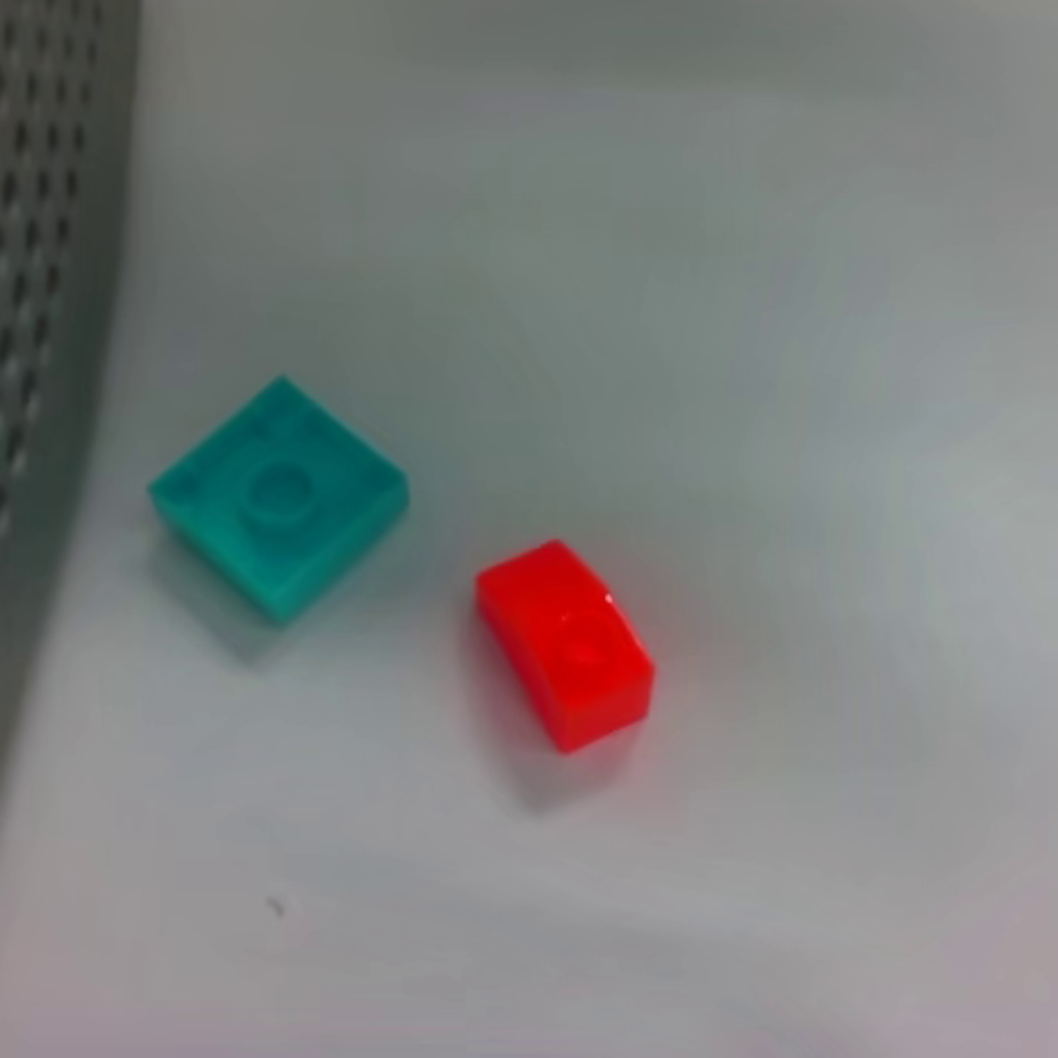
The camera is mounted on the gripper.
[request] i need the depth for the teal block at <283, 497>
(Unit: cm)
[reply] It's roughly 23.4 centimeters from the lens.
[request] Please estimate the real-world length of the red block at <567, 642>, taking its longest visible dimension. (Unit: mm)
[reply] Roughly 32 millimeters at its longest.
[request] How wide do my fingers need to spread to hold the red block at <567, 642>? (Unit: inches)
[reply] roughly 0.8 inches
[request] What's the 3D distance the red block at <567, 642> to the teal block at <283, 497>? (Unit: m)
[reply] ~0.057 meters
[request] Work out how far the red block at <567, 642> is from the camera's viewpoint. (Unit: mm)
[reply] I'd say 209 millimeters.
